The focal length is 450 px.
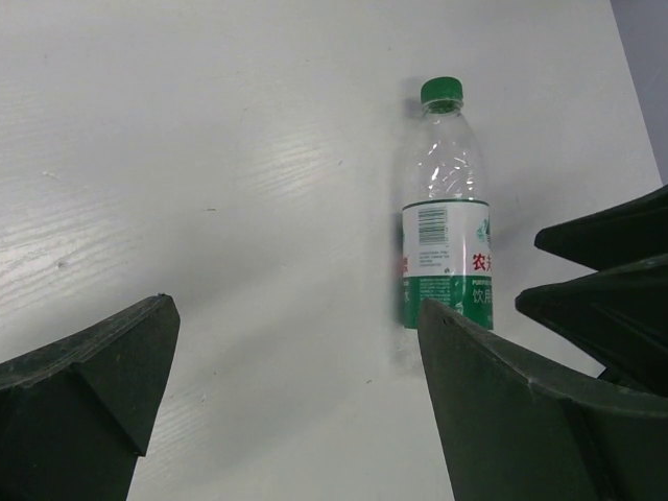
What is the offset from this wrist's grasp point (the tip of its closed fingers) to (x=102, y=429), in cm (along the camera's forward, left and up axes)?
(-5.4, 3.8, -2.1)

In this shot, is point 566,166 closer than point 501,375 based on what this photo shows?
No

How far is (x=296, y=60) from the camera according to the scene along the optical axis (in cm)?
33.1

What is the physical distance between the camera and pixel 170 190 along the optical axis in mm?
273

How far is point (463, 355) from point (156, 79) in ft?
0.838

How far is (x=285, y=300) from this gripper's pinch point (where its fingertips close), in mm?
160

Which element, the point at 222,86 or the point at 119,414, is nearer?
the point at 119,414

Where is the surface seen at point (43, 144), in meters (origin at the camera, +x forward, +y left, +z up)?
(0.238, 0.159, 0.058)

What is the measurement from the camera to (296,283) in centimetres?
31.3

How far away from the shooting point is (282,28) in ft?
1.072

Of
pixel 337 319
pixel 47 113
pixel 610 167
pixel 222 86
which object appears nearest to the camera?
pixel 47 113

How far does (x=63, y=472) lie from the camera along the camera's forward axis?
80 mm

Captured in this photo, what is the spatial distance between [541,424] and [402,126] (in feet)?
1.107

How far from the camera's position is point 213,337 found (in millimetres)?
278

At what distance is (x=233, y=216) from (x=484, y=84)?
0.292 meters

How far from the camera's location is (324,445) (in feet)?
1.025

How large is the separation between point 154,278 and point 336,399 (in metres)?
0.152

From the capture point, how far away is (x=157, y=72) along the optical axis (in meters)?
0.275

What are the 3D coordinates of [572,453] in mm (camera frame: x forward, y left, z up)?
(61, -32, -27)

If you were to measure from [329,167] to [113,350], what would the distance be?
0.256 m

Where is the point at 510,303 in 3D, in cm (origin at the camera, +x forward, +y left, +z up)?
(43.2, -16.5, -5.0)

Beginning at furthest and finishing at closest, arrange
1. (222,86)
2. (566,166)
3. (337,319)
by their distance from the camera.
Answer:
(566,166), (337,319), (222,86)

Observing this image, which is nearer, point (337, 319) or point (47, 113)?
point (47, 113)

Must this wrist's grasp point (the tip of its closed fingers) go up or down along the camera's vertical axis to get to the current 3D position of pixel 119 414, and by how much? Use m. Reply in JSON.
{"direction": "down", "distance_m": 0.020}

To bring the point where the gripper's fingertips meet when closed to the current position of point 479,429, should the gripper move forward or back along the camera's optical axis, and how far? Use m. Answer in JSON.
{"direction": "back", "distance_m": 0.054}

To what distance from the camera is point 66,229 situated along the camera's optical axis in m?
0.240

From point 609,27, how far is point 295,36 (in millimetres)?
466
